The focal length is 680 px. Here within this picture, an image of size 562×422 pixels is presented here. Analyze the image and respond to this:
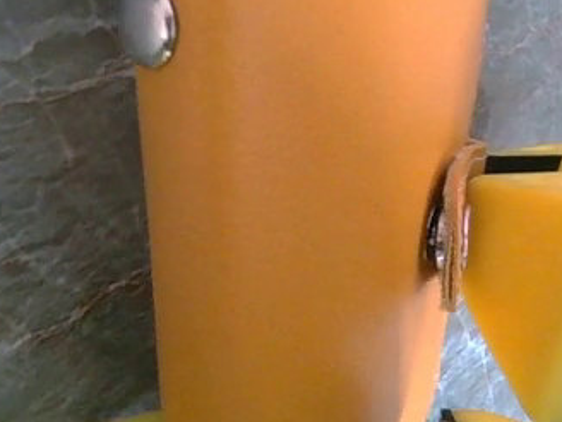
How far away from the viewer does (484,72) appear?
0.435 ft

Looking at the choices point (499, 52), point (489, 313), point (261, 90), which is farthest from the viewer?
point (499, 52)

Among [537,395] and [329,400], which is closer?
[329,400]

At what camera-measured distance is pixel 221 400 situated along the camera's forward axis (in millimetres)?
65

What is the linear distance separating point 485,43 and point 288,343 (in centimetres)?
8.9

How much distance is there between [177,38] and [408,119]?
1.04 inches

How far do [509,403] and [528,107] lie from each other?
0.310 feet

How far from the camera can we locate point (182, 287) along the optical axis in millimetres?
62

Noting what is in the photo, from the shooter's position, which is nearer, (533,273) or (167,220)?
(167,220)

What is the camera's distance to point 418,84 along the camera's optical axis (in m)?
0.069

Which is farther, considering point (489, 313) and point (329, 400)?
point (489, 313)

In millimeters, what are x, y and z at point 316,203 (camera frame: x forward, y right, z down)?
(61, 3, -1)

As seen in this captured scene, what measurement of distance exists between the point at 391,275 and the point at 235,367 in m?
0.021

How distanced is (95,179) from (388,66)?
43 mm

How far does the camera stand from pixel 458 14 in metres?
0.074

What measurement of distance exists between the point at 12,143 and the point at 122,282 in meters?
0.026

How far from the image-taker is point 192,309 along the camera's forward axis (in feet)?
0.204

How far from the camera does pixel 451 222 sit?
90 millimetres

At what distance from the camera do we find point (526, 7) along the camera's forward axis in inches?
5.30

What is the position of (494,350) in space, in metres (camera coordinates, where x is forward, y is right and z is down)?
(0.099, 0.032, 0.021)

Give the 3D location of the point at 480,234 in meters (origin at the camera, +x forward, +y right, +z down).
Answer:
(0.102, 0.031, 0.004)

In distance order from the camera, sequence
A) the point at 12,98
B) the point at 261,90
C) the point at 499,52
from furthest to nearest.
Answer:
the point at 499,52
the point at 12,98
the point at 261,90

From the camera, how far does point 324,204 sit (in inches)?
2.42
